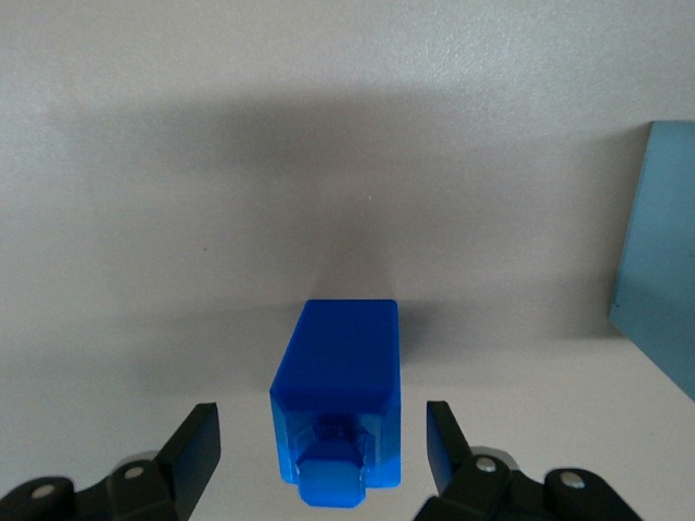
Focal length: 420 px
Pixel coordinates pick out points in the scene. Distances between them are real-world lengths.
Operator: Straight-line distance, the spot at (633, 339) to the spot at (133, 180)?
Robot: Approx. 23.4 centimetres.
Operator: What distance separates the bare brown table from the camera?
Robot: I can't spot any bare brown table.
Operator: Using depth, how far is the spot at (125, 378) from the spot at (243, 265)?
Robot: Approx. 10.3 centimetres.
